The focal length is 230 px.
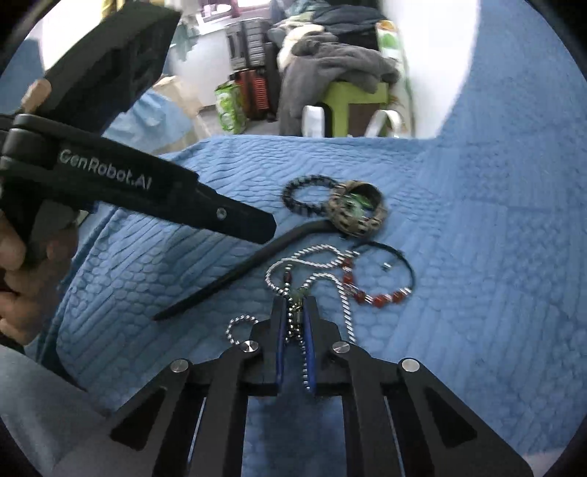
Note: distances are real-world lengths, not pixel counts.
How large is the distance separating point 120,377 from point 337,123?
665mm

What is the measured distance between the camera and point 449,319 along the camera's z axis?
4.47 inches

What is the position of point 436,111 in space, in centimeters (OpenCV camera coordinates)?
(35.5, -32.5, 39.1)

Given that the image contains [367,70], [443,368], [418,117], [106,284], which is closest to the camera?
[443,368]

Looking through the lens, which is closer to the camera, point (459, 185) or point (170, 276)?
point (170, 276)

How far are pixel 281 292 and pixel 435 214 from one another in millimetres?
155

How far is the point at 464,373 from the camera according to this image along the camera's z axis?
0.09 meters

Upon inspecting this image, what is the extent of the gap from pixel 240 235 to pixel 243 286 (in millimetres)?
41

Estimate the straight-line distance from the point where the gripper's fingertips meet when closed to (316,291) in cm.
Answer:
1.8

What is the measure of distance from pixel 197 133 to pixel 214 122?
1081mm

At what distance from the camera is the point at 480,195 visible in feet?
0.47

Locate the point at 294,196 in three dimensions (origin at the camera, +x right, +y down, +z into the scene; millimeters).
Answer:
(3, -44, 198)

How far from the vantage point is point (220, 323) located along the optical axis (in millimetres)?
125

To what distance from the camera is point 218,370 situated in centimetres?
6.3

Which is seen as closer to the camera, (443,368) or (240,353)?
(240,353)

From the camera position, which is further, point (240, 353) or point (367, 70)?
point (367, 70)

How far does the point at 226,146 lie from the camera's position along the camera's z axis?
272 mm

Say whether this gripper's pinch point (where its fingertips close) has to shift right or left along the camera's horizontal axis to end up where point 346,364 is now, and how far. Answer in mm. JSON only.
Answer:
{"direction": "right", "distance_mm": 18}

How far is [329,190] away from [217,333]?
153 mm

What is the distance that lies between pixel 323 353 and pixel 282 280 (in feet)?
0.23

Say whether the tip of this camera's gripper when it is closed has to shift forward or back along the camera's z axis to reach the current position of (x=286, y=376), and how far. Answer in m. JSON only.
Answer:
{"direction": "back", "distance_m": 0.026}

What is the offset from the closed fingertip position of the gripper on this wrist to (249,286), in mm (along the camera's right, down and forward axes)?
(-28, -10, 12)

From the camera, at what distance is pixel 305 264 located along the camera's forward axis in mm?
150

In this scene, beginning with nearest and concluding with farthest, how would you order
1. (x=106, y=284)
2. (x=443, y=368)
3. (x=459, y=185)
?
1. (x=443, y=368)
2. (x=106, y=284)
3. (x=459, y=185)

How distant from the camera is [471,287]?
0.12m

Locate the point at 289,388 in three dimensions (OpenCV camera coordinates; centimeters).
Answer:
(-0.1, 7.4, 9.9)

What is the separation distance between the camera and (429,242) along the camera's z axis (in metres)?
0.16
